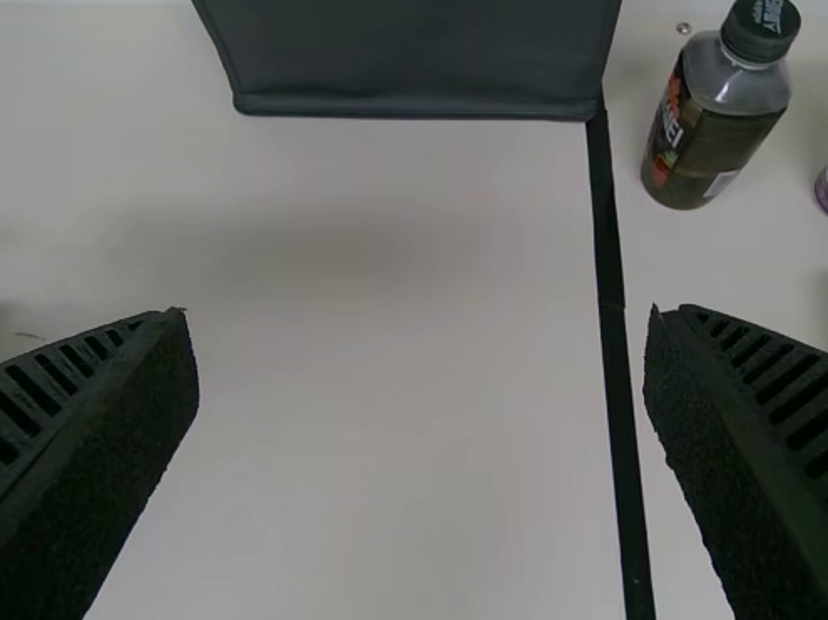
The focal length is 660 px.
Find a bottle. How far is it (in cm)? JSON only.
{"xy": [725, 101], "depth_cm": 39.8}
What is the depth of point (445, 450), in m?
0.43
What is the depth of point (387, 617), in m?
0.39
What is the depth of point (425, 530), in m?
0.41
